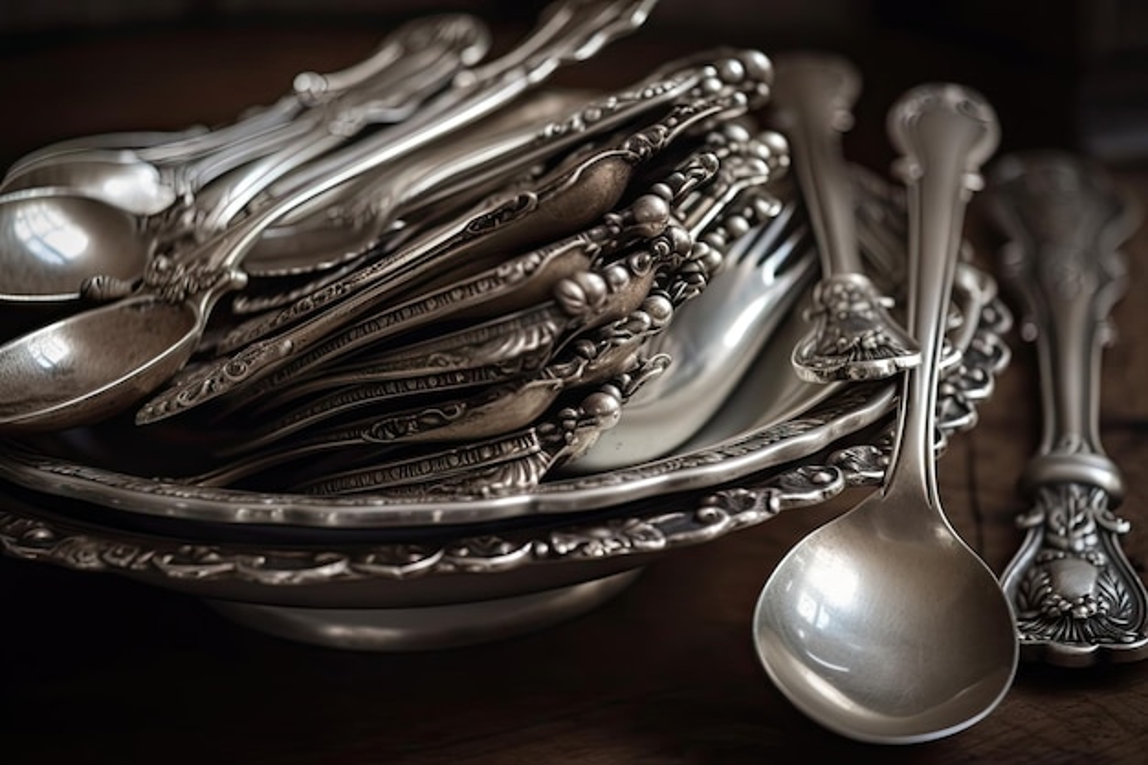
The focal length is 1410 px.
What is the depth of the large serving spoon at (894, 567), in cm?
33.5
